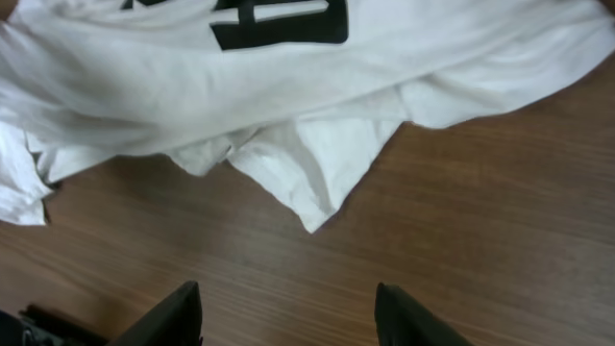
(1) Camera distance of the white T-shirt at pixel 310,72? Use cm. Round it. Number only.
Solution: 24
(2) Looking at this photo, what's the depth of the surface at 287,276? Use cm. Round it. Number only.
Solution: 32
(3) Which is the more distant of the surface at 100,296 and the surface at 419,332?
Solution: surface at 100,296
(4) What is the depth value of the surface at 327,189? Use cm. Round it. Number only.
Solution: 27
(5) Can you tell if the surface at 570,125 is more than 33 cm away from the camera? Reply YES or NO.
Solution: NO
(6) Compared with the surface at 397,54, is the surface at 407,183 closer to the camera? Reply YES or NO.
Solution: NO
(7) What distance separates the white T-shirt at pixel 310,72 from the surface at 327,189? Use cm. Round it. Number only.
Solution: 9
